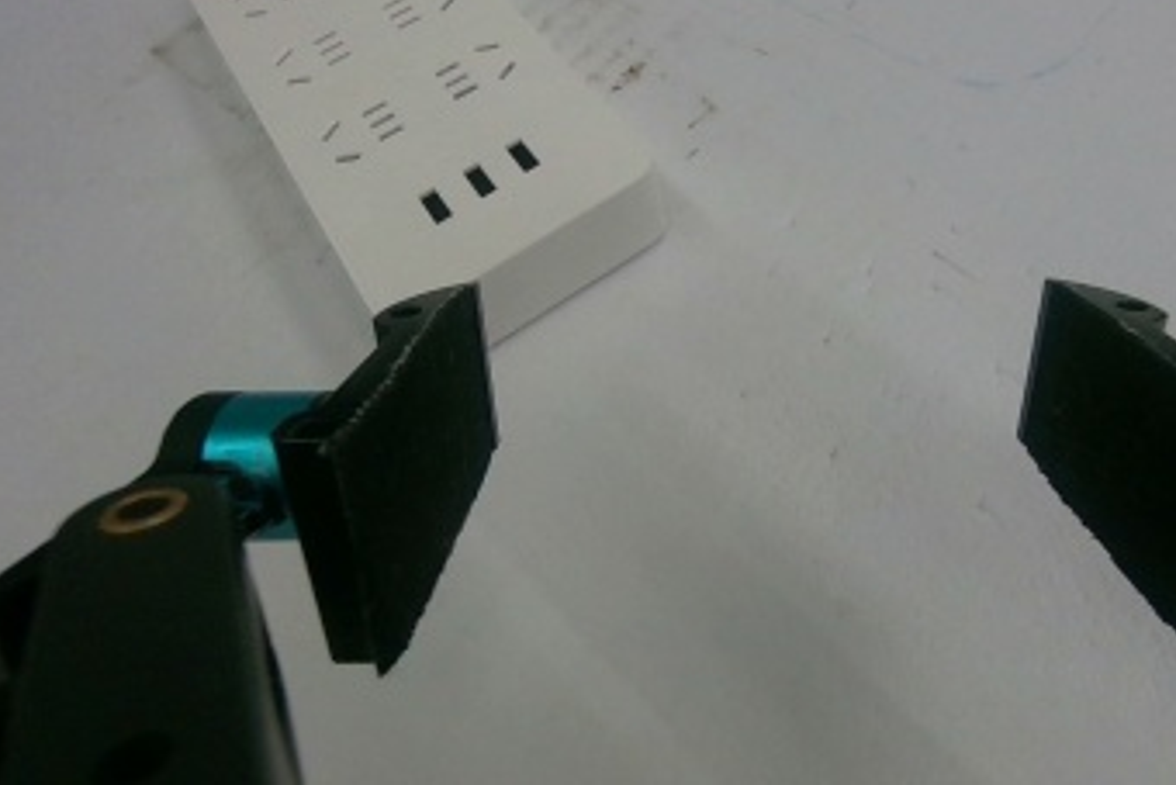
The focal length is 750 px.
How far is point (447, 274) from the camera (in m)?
0.194
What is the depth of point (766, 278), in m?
0.221
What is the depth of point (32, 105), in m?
0.287
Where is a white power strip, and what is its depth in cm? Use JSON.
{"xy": [472, 171], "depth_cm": 21.0}
